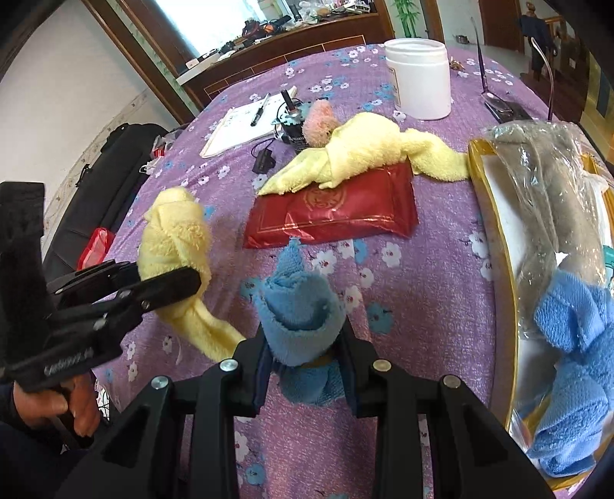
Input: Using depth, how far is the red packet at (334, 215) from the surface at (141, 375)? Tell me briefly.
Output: About 28.6 cm, straight-line.
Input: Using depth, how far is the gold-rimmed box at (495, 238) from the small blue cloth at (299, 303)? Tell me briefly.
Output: About 14.5 cm, straight-line.
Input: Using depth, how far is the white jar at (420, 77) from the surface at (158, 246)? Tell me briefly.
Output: About 31.0 cm, straight-line.
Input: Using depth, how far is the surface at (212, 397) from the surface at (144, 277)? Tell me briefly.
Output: About 9.8 cm, straight-line.
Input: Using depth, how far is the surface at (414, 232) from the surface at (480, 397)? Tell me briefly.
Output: About 14.0 cm, straight-line.
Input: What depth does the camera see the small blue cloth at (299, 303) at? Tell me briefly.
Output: I'd estimate 9.1 cm.
